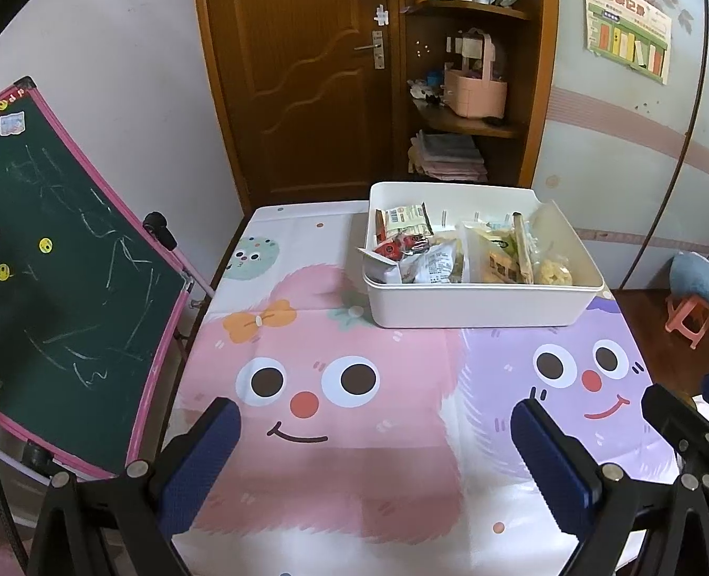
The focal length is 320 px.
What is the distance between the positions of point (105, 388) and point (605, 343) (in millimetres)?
817

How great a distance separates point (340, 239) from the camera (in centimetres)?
55.9

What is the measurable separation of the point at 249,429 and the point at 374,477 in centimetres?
15.0

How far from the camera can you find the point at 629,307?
3.926 ft

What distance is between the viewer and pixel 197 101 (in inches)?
45.09

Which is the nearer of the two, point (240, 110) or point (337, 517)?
point (337, 517)

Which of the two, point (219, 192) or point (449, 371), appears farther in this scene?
point (219, 192)

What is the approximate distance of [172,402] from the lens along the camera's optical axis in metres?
1.025

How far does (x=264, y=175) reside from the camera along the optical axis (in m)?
1.627

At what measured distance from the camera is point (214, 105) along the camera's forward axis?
130.2cm

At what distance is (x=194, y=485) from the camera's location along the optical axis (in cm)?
7.0

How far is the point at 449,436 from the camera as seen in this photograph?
305mm

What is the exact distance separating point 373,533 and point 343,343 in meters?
0.231

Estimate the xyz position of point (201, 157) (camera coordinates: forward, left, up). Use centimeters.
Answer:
(126.2, 69.0, 59.6)

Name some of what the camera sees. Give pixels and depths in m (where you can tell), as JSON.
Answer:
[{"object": "cartoon tablecloth", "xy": [352, 458], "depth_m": 0.300}, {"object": "wooden door", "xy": [295, 75], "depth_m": 1.244}, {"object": "white bin", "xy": [479, 308], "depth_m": 0.366}, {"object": "green chalkboard", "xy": [59, 290]}]

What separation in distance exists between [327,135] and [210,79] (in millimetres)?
671

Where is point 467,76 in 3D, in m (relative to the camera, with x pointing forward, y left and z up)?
(0.864, -0.361, 0.715)

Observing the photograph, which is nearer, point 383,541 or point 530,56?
point 383,541
